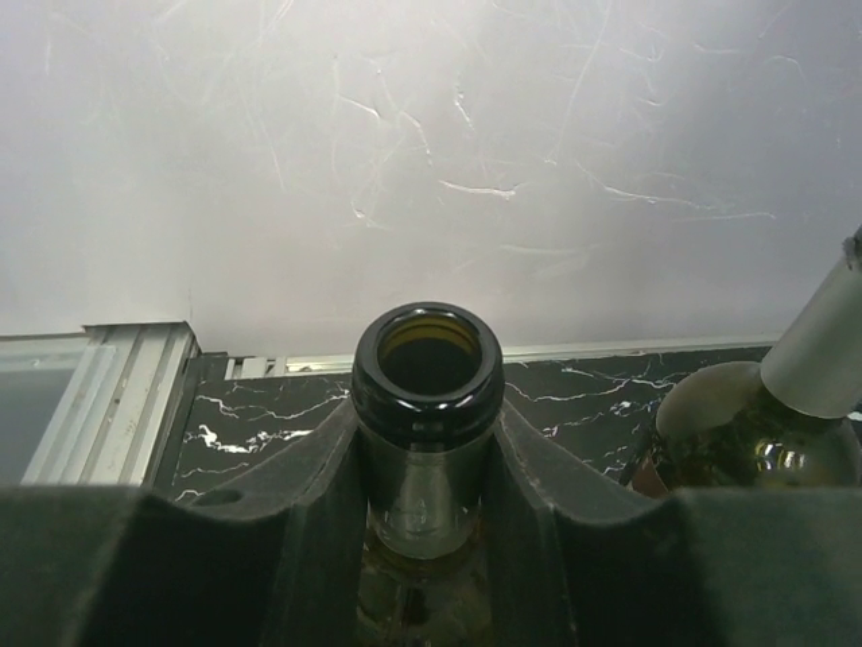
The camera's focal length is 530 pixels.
The wine bottle at <427, 402> sits 51 mm from the gripper's fingertips.
